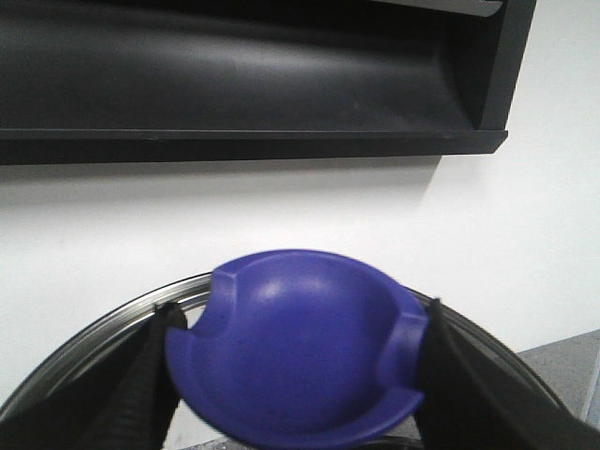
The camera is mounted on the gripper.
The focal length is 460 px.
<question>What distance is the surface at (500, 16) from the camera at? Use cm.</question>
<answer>39.3 centimeters.</answer>
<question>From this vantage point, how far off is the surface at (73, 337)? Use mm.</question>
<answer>162 millimeters.</answer>
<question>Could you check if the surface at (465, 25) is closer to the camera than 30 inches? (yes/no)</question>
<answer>Yes.</answer>
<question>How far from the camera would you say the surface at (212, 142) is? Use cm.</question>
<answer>32.0 centimeters.</answer>
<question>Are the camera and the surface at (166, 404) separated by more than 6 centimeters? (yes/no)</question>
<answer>Yes.</answer>
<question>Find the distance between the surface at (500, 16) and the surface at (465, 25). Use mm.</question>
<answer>35 millimeters.</answer>
